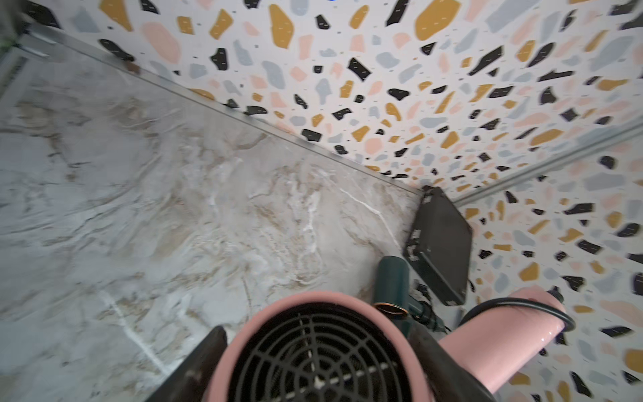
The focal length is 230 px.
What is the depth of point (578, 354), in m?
0.57
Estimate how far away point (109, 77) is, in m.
0.38
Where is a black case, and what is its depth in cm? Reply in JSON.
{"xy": [438, 243], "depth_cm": 65.2}
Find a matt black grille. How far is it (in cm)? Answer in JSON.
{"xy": [320, 355], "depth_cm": 7.5}
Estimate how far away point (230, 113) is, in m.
0.49
